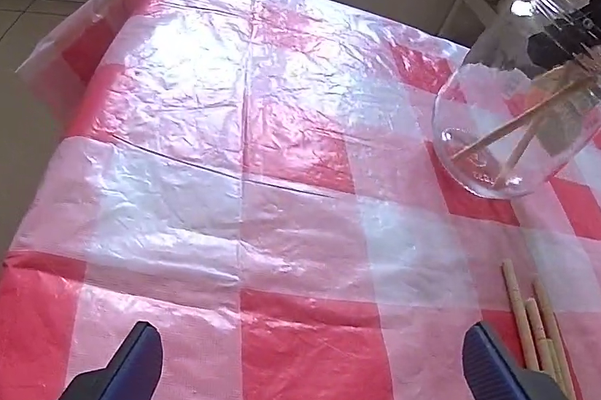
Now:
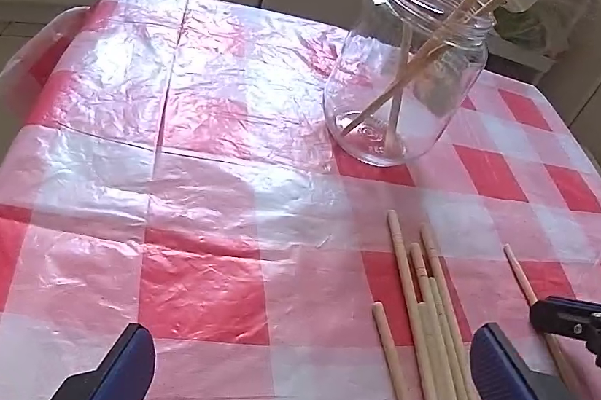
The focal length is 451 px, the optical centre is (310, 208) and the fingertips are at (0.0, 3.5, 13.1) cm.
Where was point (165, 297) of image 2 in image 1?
[275, 387]
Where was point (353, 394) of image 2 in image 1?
out of view
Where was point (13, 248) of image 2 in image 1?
[63, 320]
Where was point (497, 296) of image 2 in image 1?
out of view
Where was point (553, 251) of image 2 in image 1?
out of view
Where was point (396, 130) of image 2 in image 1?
[515, 165]
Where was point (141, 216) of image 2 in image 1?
[232, 271]
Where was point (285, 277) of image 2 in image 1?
[410, 350]
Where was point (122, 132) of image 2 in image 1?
[197, 150]
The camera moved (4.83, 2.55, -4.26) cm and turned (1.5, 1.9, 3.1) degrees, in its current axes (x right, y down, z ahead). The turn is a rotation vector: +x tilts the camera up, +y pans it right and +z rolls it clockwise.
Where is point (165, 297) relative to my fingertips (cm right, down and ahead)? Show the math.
Same point in image 1: (275, 387)
Lens distortion: small
Corrected for the turn = (275, 387) rotated by (-1.5, -1.9, -3.1) degrees = (270, 403)
Shift in y = 403 - 297 = 106 px
Pixels from centre = 403 - 208 = 195 px
Depth = (focal length * move down - pixels from centre * move ahead) / shift = (451 * 2.55 - 195 * (-4.26)) / 106 = (1150.05 - (-830.7)) / 106 = 1980.75 / 106 = 18.7 cm
Right of the camera ~ -6.3 cm
Down from the camera ~ 3.9 cm
From the fingertips = (right, down, depth) - fingertips = (-6.3, 3.9, 18.7) - (0.0, 3.5, 13.1) = (-6.3, 0.4, 5.6) cm
Between the fingers? no
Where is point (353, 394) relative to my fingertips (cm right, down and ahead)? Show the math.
Same point in image 1: out of view, so can't triangulate
Depth ~ 18.0 cm
Right of the camera ~ 1.8 cm
Down from the camera ~ 7.9 cm
From the fingertips = (right, down, depth) - fingertips = (1.8, 7.9, 18.0) - (0.0, 3.5, 13.1) = (1.8, 4.4, 4.9) cm
Between the fingers? no
